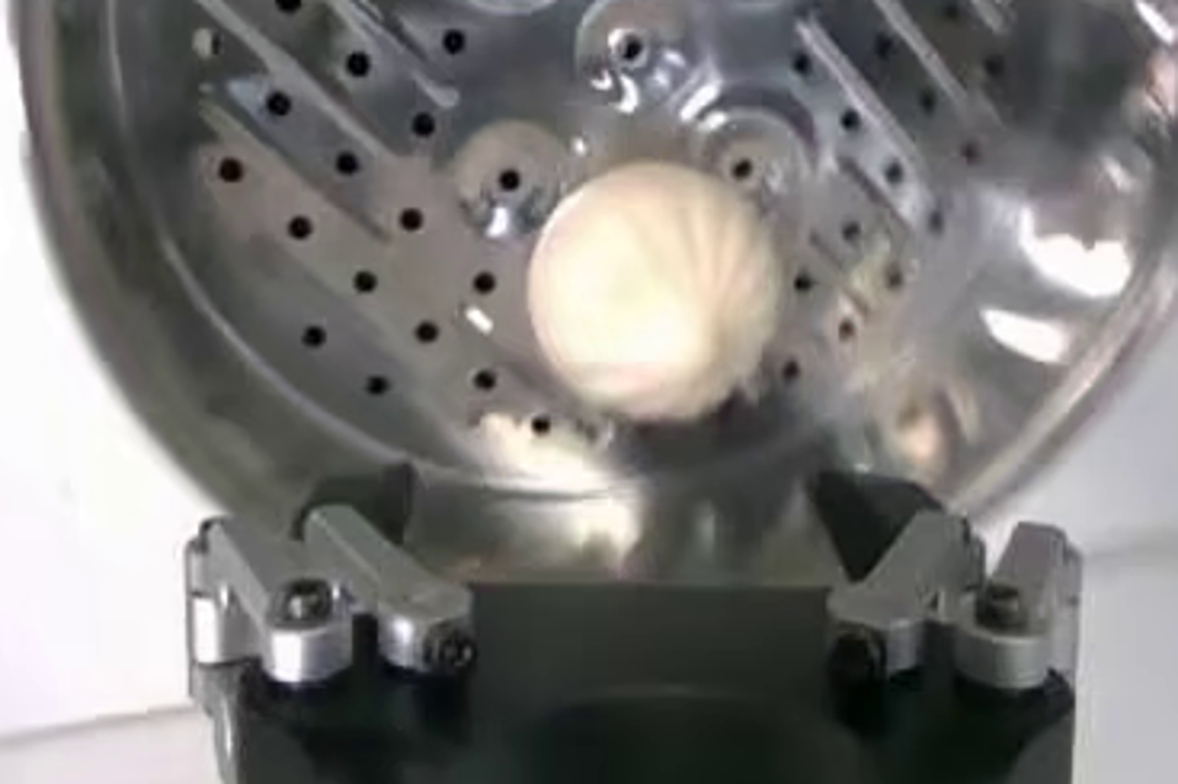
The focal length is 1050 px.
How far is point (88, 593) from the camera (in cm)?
47.5
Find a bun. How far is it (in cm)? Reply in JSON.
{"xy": [648, 289], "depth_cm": 28.7}
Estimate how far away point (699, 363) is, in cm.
29.1
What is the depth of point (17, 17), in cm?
20.5
